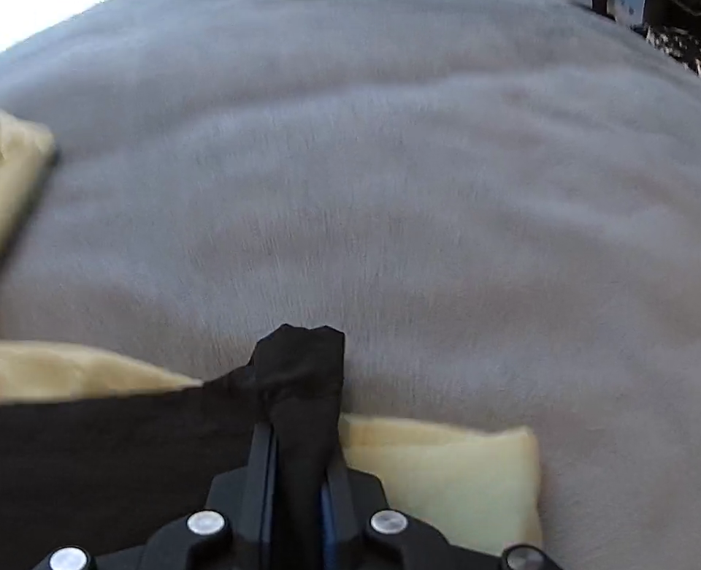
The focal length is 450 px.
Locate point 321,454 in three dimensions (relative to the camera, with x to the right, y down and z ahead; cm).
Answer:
(-0.6, 4.2, 10.4)

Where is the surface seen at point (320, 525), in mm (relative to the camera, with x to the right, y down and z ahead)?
(-6, 56, 94)

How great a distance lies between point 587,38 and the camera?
0.342 m

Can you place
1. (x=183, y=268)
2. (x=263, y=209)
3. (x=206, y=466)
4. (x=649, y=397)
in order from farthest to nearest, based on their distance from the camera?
(x=263, y=209) > (x=183, y=268) > (x=649, y=397) > (x=206, y=466)

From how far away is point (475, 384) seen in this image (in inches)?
5.48

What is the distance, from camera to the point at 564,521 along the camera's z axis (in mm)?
108

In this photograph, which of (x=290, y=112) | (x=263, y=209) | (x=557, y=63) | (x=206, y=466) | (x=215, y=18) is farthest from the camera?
(x=215, y=18)

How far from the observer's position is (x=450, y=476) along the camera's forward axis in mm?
113

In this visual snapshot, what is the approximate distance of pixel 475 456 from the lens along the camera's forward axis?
0.117 m

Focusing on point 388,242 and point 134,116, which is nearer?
point 388,242

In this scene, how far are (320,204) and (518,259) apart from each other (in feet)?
0.290

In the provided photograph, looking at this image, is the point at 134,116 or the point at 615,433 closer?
the point at 615,433

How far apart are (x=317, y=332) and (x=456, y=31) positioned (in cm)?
32.4

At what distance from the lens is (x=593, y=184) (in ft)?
0.668

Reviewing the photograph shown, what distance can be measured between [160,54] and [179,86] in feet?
0.296

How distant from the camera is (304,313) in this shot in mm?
160

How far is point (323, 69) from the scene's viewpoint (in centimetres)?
29.0

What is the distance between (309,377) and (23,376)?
117mm

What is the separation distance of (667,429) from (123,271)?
224mm

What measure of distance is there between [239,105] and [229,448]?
0.225 metres

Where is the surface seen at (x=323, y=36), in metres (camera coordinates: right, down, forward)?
(-0.017, -0.207, 0.331)

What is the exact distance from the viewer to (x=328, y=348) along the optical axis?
0.126 m

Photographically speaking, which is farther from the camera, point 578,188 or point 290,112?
point 290,112
